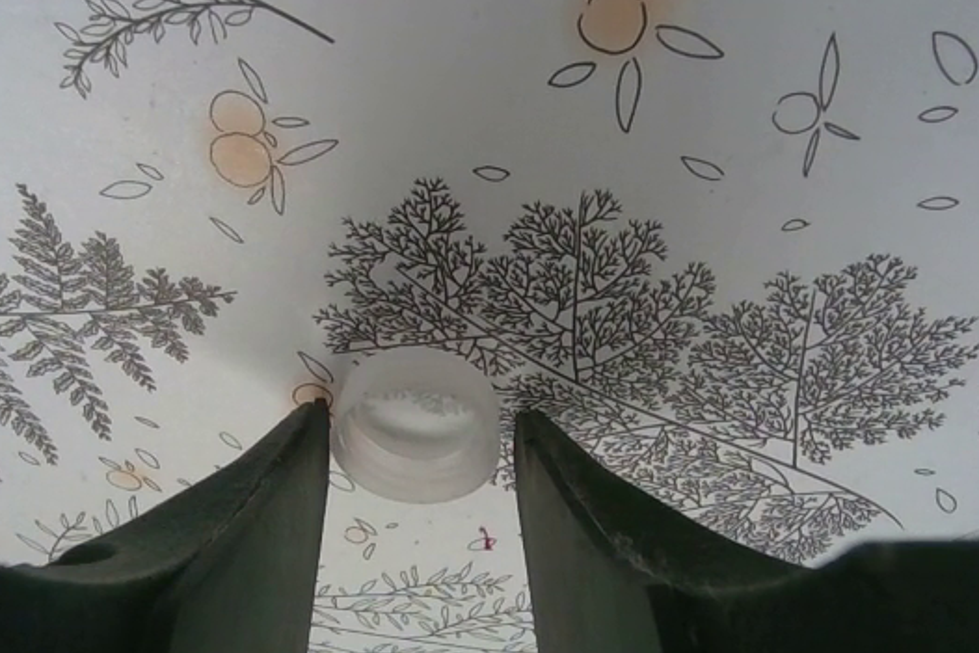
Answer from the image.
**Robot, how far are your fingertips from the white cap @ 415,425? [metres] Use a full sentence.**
Measured at the fingertips, my distance to the white cap @ 415,425 is 0.002 m.

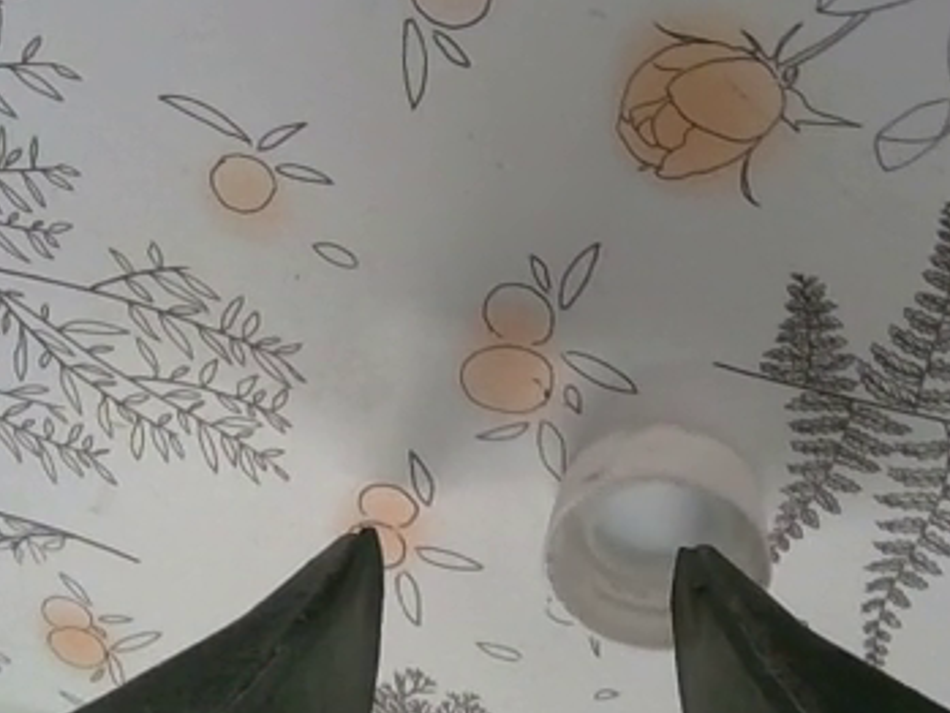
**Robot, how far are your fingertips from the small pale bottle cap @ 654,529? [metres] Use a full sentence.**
Measured at the fingertips, my distance to the small pale bottle cap @ 654,529 is 0.021 m.

